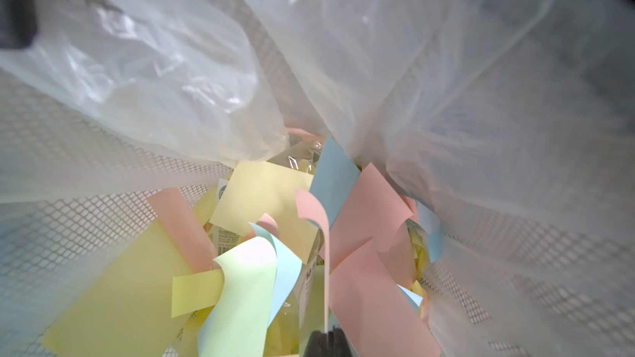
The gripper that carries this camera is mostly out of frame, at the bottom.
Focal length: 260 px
- fingertips to the sticky note at [262, 185], forward component along the gripper's pointing direction only? A rough figure will do.
- 99 millimeters
- Give the distance from the end effector fingertips to the pink note at [395, 346]. A rough figure will do.
- 74 millimeters
- From the fingertips, how would one move along the gripper's axes to arrive at the blue note at [336, 173]? A rough figure will do.
- 7 millimeters to the right, 26 millimeters up, 92 millimeters forward
